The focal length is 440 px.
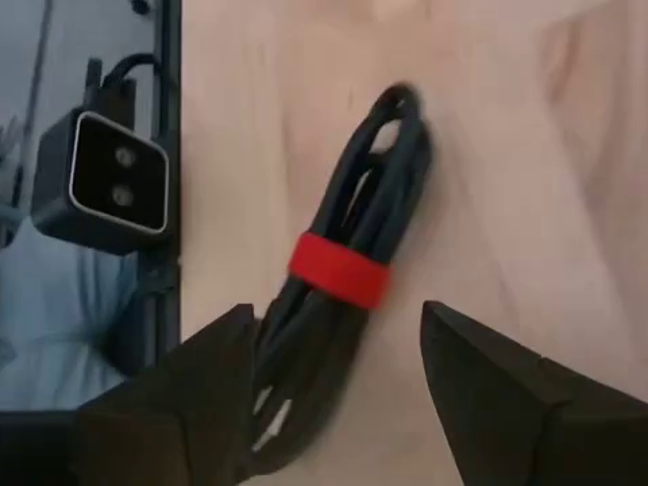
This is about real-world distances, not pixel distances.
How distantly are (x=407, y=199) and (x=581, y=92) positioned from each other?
5.9 cm

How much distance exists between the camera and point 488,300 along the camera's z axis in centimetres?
12.9

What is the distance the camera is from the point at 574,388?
6.7 cm

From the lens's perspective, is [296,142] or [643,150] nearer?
[643,150]

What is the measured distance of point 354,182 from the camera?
138mm

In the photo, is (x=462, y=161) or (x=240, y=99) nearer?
(x=462, y=161)

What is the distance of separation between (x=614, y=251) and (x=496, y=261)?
0.03 metres

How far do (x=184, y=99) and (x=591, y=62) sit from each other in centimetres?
17.3

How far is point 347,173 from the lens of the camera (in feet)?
0.45

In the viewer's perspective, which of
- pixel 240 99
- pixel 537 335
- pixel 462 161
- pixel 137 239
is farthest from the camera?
pixel 240 99

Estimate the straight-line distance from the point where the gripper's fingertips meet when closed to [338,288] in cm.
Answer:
1.6

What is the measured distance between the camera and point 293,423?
0.438 feet

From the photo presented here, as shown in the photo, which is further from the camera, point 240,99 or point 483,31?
point 240,99

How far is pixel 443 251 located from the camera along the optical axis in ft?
0.45

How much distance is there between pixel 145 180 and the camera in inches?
7.11

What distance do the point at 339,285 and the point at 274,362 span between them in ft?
0.10

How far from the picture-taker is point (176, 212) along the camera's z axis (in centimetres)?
19.6

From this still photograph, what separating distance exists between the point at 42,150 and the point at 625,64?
0.662ft

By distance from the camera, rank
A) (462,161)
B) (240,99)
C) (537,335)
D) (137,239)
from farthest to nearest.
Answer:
(240,99), (137,239), (462,161), (537,335)

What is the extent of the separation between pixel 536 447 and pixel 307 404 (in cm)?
7.9

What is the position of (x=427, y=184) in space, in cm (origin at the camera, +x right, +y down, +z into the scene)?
(3.4, -1.9, 14.6)

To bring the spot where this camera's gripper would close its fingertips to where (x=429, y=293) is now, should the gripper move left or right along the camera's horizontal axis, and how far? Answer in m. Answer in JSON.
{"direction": "right", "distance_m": 0.028}

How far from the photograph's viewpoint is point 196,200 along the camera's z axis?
0.641 feet

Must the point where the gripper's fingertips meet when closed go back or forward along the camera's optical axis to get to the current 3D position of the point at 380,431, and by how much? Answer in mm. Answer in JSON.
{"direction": "forward", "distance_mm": 23}

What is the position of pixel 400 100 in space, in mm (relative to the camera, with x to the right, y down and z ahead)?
(23, -44, 136)

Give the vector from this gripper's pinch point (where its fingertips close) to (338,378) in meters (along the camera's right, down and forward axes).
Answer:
(0.000, 0.022, 0.026)

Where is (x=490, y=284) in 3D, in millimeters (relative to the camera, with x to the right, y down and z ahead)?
(48, 12, 129)
